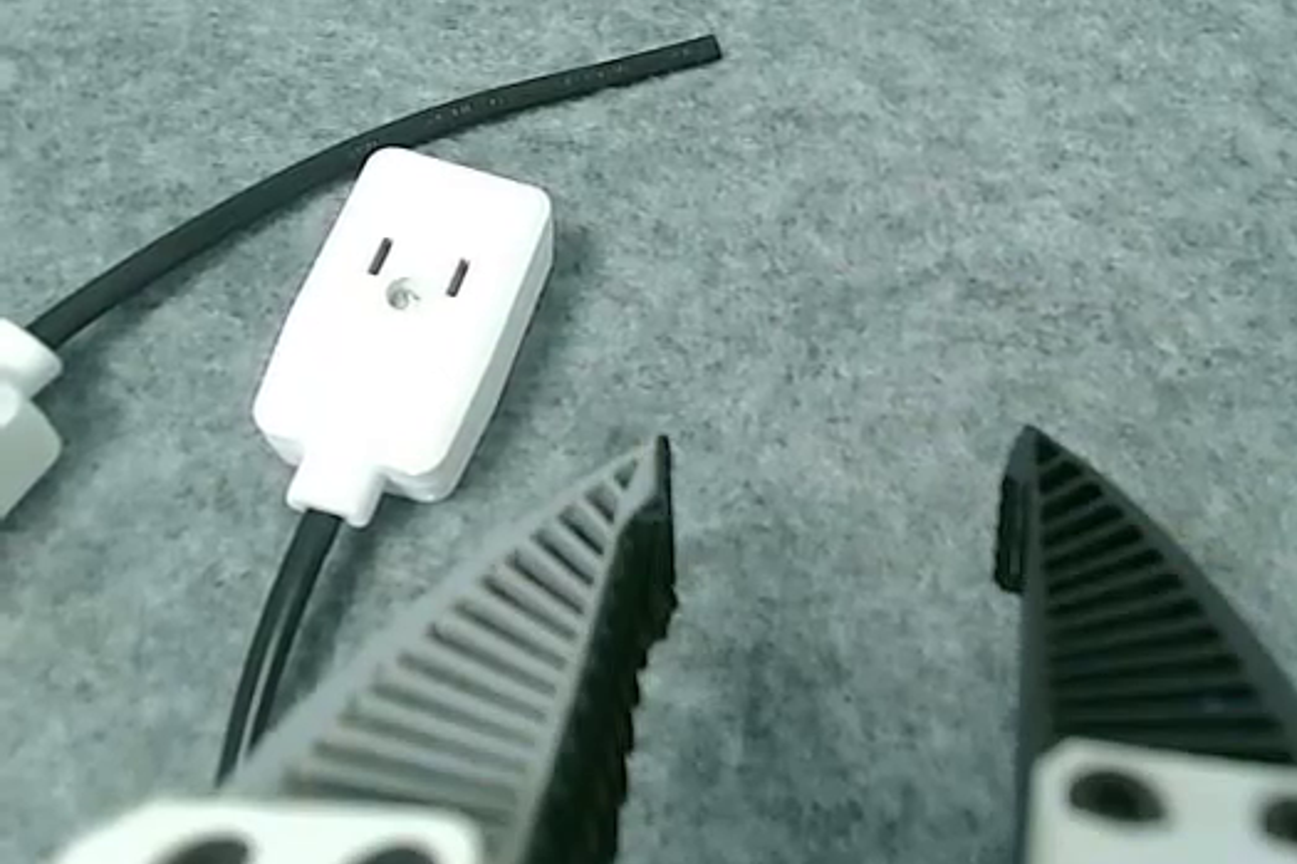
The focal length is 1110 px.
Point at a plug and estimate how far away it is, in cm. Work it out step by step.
Location: (409, 315)
Opposite edges: (331, 511), (468, 168)
Size in the image = sqrt((468 - 331)^2 + (511 - 168)^2) = 369 px
True size: about 5.4 cm
Depth = focal length * true size / size in the image = 1110 * 5.4 / 369 = 16.2 cm
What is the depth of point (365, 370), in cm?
15.6
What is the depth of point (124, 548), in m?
0.156
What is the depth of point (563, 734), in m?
0.085
